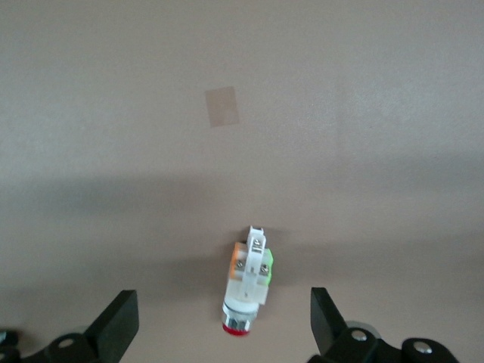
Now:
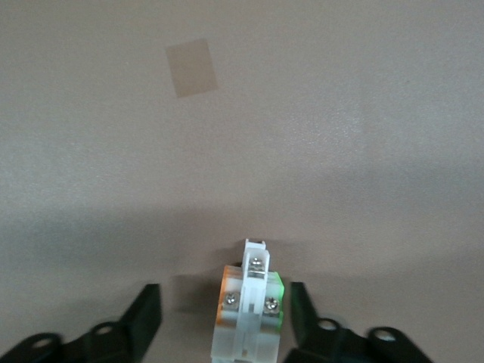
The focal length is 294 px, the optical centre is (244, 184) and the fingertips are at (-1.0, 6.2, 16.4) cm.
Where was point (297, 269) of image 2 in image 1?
[283, 248]
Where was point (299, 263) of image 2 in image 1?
[285, 244]
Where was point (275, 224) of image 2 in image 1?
[271, 215]
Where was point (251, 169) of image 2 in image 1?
[258, 178]
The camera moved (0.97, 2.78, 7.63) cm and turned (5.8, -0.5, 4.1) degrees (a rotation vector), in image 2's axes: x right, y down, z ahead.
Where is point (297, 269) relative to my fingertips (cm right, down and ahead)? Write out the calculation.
Same point in image 1: (283, 248)
Lens distortion: small
Without the rotation = (283, 248) rotated by (-5.8, 0.5, -4.1) degrees = (292, 277)
Parallax in y = 277 - 269 = 8 px, too small to triangulate
Depth ≈ 16.5 cm
Right of the camera = (x - centre x) * depth / focal length = (297 - 244) * 16.5 / 294 = 3.0 cm
Down from the camera = (y - centre y) * depth / focal length = (269 - 184) * 16.5 / 294 = 4.8 cm
From the fingertips = (right, down, depth) - fingertips = (3.0, 4.8, 16.5) - (-1.0, 6.2, 16.4) = (4.0, -1.4, 0.1) cm
Would closing now pinch that exact spot? maybe
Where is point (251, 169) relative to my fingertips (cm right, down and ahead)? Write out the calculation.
Same point in image 1: (258, 178)
Lens distortion: small
Without the rotation = (258, 178) rotated by (-5.8, 0.5, -4.1) degrees = (261, 207)
Parallax in y = 207 - 169 = 38 px
Pixels from centre = 207 - 184 = 23 px
Depth = (focal length * move down - pixels from centre * move ahead) / parallax = (294 * 2.78 - 23 * 7.63) / 38 = (817.32 - 175.49) / 38 = 641.83 / 38 = 16.9 cm
Right of the camera = (x - centre x) * depth / focal length = (251 - 244) * 16.9 / 294 = 0.4 cm
Down from the camera = (y - centre y) * depth / focal length = (169 - 184) * 16.9 / 294 = -0.9 cm
From the fingertips = (right, down, depth) - fingertips = (0.4, -0.9, 16.9) - (-1.0, 6.2, 16.4) = (1.4, -7.1, 0.5) cm
Would closing now pinch that exact spot? no
